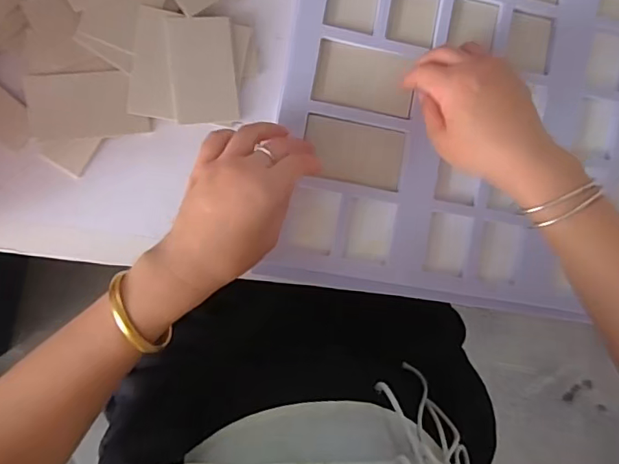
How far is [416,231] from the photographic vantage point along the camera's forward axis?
1.456 feet

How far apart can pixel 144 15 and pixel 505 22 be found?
0.313 metres

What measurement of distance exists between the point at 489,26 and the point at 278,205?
0.849 feet

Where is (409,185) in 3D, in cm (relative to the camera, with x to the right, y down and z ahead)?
(8.8, -4.2, 44.0)

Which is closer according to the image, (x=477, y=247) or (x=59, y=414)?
(x=59, y=414)

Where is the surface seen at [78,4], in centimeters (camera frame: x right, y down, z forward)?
(-18.0, -17.8, 39.4)

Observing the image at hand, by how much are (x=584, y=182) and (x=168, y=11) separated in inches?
13.60

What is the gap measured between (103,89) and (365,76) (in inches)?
8.65

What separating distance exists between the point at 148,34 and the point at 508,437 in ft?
4.503

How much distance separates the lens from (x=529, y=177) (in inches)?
13.07

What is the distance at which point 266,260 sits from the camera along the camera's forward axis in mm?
437

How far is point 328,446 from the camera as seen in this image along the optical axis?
15.66 inches

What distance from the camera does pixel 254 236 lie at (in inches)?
14.24

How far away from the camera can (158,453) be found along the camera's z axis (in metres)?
0.485

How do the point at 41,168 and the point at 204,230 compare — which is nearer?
the point at 204,230

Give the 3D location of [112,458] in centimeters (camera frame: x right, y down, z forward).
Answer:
(-17.8, 20.5, 48.1)

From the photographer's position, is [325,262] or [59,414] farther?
[325,262]

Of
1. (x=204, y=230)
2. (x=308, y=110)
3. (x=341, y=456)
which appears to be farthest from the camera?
(x=308, y=110)

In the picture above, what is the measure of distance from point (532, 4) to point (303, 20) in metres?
0.212

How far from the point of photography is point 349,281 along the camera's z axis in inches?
17.67

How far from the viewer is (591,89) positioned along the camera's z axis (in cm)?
46.2

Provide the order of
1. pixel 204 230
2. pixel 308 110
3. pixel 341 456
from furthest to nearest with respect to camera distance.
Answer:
pixel 308 110
pixel 341 456
pixel 204 230

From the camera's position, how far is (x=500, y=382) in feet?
4.524
